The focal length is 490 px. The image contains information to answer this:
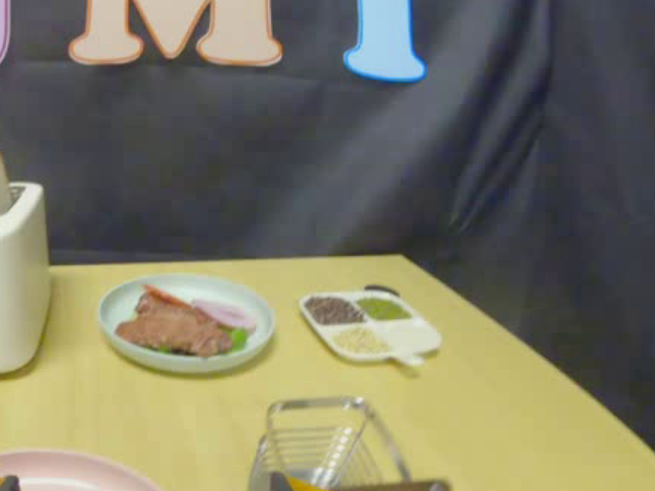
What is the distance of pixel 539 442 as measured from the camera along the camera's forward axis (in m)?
0.443

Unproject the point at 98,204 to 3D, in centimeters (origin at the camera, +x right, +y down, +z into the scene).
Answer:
(-35.9, -8.2, 72.5)

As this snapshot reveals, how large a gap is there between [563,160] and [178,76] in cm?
75.7

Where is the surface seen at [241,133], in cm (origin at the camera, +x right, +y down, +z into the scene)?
(-13.1, -21.2, 78.7)

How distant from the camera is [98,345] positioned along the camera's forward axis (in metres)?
0.471

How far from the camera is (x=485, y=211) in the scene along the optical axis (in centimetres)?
98.9

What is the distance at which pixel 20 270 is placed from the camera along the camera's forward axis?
1.232 ft

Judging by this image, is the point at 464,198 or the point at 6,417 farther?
the point at 464,198

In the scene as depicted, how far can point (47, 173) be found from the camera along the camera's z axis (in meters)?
0.672

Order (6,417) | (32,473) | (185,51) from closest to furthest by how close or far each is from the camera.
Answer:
(32,473), (6,417), (185,51)

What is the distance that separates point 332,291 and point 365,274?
106mm

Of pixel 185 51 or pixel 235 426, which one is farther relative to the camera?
pixel 185 51

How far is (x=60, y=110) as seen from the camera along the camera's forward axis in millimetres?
651

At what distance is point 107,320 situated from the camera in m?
0.501

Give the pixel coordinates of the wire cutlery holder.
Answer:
[329, 454]

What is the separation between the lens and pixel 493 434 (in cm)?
44.7

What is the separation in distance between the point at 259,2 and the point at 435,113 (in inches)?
14.98

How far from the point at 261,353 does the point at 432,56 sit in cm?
70.4
